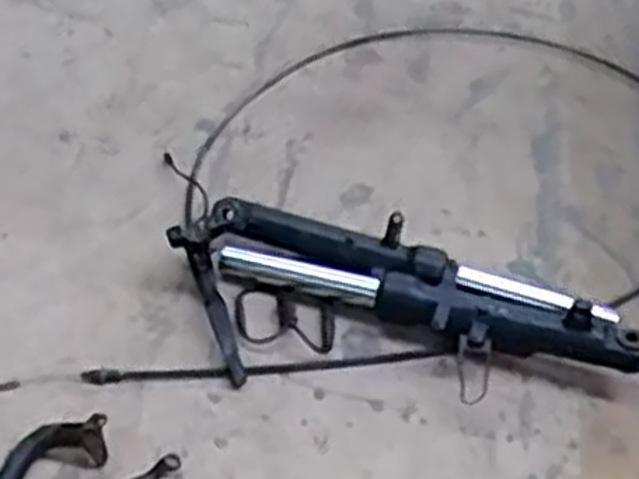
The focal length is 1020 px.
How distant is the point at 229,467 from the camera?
0.784 m

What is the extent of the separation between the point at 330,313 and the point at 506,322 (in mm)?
149

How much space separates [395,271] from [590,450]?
8.24 inches

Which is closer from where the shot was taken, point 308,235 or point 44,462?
point 44,462

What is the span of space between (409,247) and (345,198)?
0.141 metres

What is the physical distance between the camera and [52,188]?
39.68 inches

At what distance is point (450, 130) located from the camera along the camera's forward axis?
111.8 centimetres

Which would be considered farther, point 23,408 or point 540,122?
point 540,122

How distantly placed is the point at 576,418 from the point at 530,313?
0.088m

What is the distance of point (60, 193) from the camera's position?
0.999 meters

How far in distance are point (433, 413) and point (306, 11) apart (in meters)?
0.601

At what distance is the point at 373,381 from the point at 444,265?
126 millimetres

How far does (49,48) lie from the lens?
46.28 inches

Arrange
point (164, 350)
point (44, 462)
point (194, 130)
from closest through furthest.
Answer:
point (44, 462) → point (164, 350) → point (194, 130)

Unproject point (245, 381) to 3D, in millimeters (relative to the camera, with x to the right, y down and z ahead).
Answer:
(-60, 114, 838)

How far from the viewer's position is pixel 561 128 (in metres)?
1.131

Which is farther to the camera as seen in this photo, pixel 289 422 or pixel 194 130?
pixel 194 130

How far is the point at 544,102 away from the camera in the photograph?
1.166 metres

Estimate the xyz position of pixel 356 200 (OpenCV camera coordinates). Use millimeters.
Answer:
(37, -39, 1034)

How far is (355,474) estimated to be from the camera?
2.589 ft

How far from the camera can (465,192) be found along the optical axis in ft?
3.410

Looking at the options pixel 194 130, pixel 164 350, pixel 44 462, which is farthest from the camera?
pixel 194 130

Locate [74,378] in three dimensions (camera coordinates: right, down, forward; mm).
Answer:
(-197, 112, 822)
